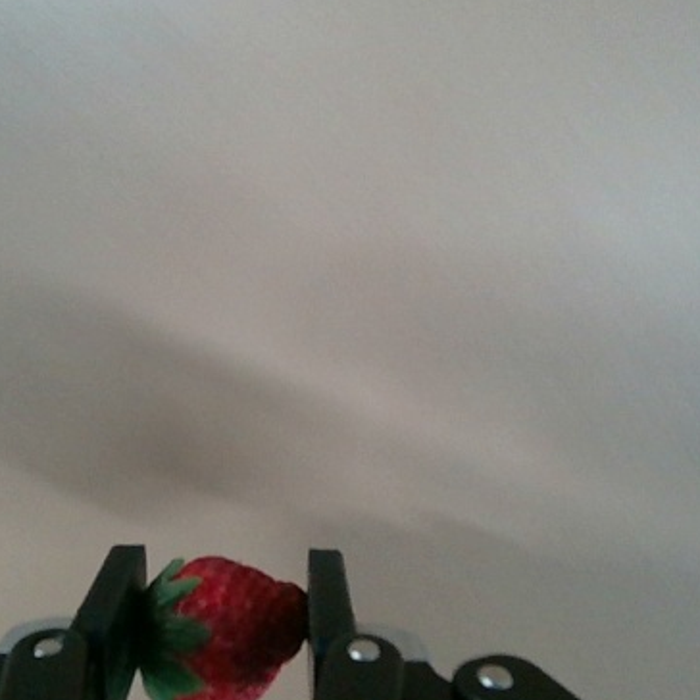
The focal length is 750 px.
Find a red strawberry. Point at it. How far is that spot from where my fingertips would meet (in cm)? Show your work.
Where the fingertips would meet: pixel (224, 618), depth ≈ 16.4 cm
Red strawberry: pixel (243, 633), depth ≈ 13.7 cm
Ahead = object depth - fingertip depth = 13.7 - 16.4 = -2.7 cm
Right of the fingertips ≈ 0.5 cm
Down from the fingertips ≈ -0.8 cm
Straight-line distance = sqrt(ahead^2 + right^2 + down^2) = sqrt((-2.7)^2 + 0.5^2 + (-0.8)^2) = 2.9 cm
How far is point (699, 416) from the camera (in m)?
0.191
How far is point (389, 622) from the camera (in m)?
0.215
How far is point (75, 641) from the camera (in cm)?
12.0
